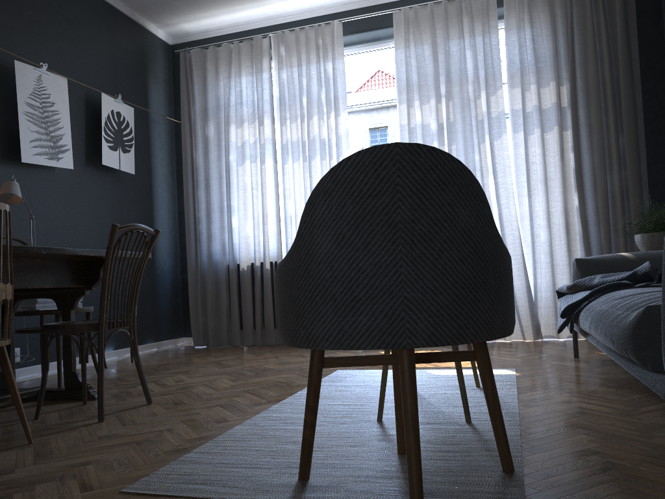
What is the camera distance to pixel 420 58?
15.5 feet

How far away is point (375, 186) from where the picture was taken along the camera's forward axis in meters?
1.27

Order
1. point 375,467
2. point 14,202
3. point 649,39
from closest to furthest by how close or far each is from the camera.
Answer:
point 375,467, point 14,202, point 649,39

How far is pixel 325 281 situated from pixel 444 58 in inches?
152

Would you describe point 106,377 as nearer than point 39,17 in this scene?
Yes

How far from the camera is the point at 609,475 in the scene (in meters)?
1.42

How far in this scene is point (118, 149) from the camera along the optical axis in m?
4.63

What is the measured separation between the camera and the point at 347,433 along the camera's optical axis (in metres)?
1.95

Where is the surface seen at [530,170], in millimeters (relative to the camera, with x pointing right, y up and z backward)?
(1527, 680, -4446)

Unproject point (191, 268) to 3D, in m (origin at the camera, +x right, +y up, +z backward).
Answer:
(-1.30, -0.09, -5.33)

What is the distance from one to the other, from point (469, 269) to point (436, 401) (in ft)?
3.94

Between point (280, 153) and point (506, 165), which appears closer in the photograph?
point (506, 165)

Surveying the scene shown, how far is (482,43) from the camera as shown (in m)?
4.64

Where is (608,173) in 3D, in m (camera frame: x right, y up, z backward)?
(2.07, 0.64, -4.32)

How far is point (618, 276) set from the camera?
275 centimetres

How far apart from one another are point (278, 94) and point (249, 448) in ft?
12.7

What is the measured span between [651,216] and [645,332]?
7.85 feet

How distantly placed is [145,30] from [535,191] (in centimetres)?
373

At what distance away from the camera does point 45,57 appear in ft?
13.4

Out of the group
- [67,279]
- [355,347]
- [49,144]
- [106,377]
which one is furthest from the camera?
[49,144]

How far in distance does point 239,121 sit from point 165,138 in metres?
0.80

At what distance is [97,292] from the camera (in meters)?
4.44

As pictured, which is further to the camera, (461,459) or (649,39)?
(649,39)
